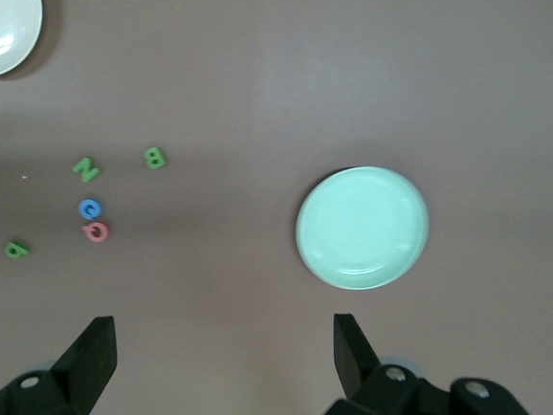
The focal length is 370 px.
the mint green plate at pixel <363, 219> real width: 20.2 cm.
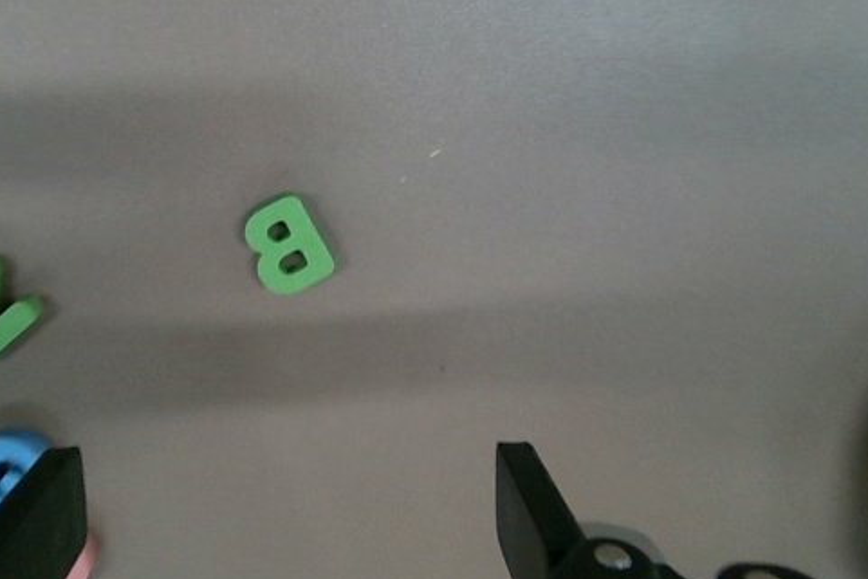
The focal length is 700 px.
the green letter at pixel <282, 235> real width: 2.3 cm.
